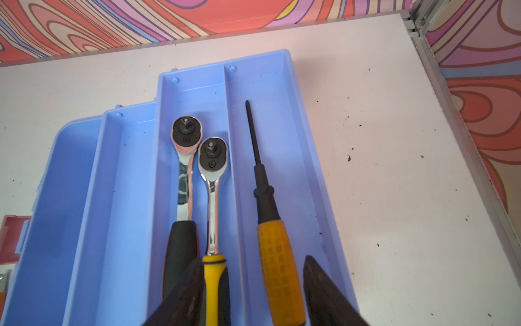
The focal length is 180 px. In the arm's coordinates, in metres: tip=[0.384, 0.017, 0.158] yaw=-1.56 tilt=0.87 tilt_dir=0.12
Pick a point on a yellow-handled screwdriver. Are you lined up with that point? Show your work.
Yellow-handled screwdriver: pixel (278, 267)
Going straight down, the gripper lands at: (254, 261)
Offset right in the image ~ 0.017 m
Offset up in the image ~ -0.002 m
Image right, in the arm's axes = (cos(yaw), sin(yaw)) = (cos(-1.56), sin(-1.56)) = (0.011, -1.000)
Image up, in the arm's axes = (-sin(yaw), cos(yaw)) = (1.000, 0.011)
Move = offset right * image right + offset up * image up = 0.017 * (0.011, -1.000) + (-0.002) * (1.000, 0.011) = (-0.002, -0.017) m
New position = tip + move = (0.384, 0.017) + (-0.002, -0.017) = (0.382, 0.000) m
Distance to move = sqrt((-0.002)**2 + (-0.017)**2) = 0.017 m
Lined up (within 0.02 m)? 0.017 < 0.02, so yes
